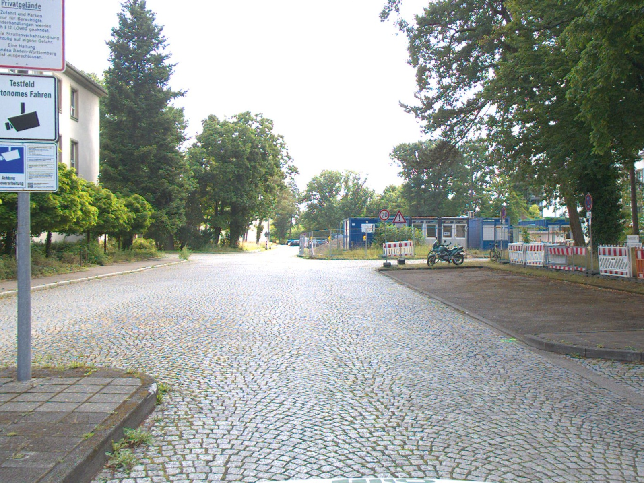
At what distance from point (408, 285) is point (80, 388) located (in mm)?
18729

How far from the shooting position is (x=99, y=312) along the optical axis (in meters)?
13.6

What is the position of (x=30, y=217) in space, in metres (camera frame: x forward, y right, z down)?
(24.19, -10.62, -0.83)

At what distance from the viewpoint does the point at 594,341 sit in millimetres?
9502

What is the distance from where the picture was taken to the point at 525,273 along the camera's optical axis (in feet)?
88.3

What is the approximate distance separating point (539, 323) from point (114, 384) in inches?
343

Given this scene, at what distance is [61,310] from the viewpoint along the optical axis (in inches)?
563

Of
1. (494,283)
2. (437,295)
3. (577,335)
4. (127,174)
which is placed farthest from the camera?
(127,174)

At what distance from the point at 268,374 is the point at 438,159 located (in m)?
32.4

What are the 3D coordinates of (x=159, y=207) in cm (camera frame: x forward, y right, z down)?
(4750, -1173, -235)

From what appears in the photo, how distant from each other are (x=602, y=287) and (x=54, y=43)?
17632 millimetres

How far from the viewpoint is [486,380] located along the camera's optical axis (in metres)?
7.52

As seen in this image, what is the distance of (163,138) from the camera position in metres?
48.8

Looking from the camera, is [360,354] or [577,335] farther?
[577,335]

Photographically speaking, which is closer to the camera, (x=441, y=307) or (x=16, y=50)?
(x=16, y=50)

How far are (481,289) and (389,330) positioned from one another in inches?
364

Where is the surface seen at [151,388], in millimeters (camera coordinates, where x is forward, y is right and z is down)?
(5867, -1520, 1247)

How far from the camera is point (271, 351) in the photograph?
8864 mm

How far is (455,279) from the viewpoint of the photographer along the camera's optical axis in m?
25.3

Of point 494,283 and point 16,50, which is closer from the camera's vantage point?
point 16,50

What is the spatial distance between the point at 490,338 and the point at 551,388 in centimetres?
373

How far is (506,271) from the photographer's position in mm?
28788

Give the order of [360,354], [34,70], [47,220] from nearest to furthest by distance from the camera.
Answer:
[34,70] < [360,354] < [47,220]
